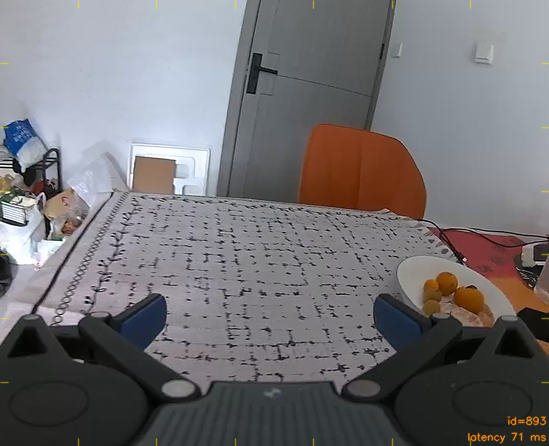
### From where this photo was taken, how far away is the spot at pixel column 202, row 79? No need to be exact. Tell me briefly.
Looks like 157 cm.

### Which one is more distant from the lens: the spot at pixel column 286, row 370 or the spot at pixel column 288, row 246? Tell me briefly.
The spot at pixel column 288, row 246 is further away.

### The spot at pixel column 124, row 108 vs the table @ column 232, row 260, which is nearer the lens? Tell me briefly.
The table @ column 232, row 260 sits closer.

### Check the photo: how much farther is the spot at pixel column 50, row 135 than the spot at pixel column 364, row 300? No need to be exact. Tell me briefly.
Depth difference is 109 cm.

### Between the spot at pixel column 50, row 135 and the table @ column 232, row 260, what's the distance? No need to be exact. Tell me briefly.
Somewhere around 176 cm.

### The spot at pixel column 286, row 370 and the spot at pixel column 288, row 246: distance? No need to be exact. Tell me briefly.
That's roughly 24 cm.

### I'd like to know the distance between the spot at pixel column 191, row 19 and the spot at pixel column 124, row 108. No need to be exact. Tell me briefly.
Approximately 62 cm.

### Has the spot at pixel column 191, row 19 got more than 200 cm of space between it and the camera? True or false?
false

